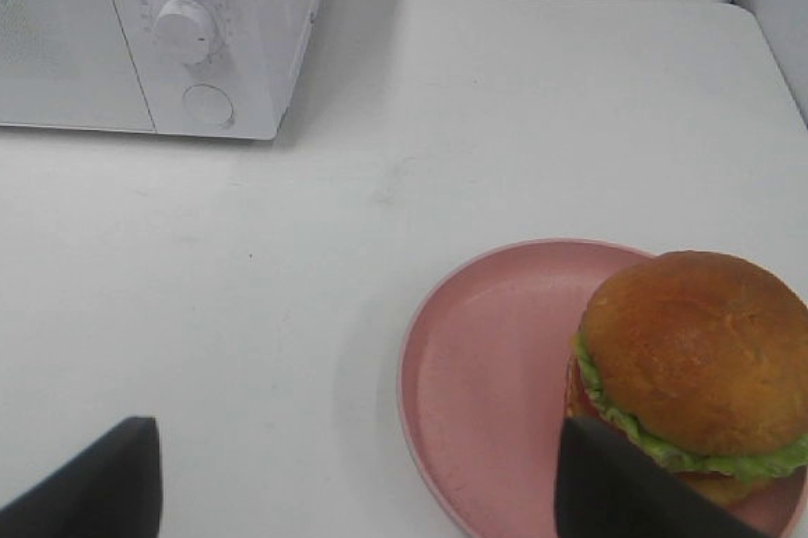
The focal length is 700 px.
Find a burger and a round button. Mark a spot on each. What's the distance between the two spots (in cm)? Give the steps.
Burger: at (691, 338), depth ≈ 28.6 cm
Round button: at (207, 104), depth ≈ 50.3 cm
Offset in the image plane ≈ 28.7 cm
Depth offset = 50.3 - 28.6 = 21.7 cm
Distance = √(offset in the image plane² + depth offset²) = √(28.7² + 21.7²) = 36.0 cm
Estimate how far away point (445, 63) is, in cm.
60.5
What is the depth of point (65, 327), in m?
0.43
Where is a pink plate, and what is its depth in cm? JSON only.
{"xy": [487, 344], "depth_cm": 40.2}
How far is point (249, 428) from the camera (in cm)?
38.3
